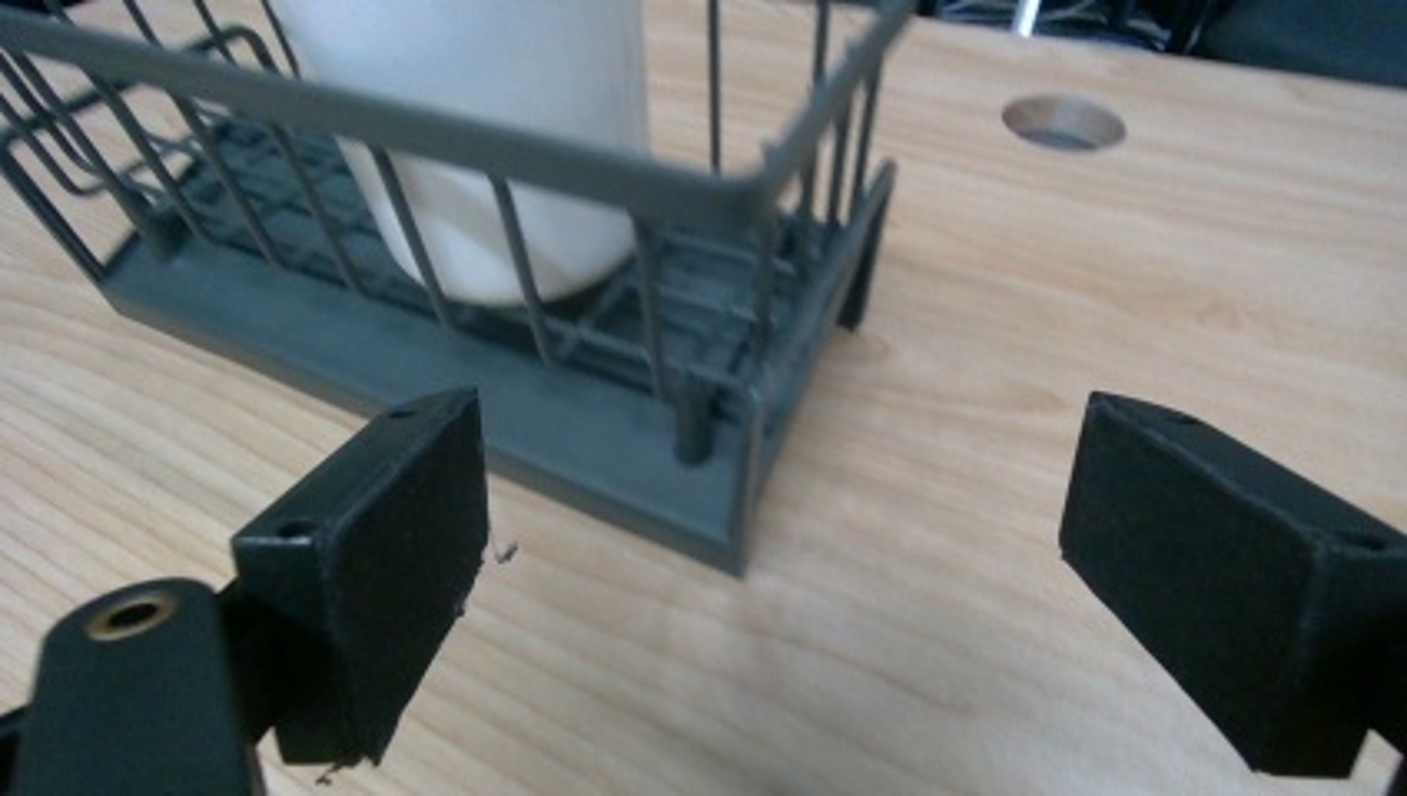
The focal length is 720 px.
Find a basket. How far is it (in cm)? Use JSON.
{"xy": [632, 389], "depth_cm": 18.0}
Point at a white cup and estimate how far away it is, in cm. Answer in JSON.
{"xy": [529, 64], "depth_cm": 12.8}
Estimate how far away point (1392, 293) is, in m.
0.227
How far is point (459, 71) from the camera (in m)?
0.125
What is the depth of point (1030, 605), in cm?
16.3
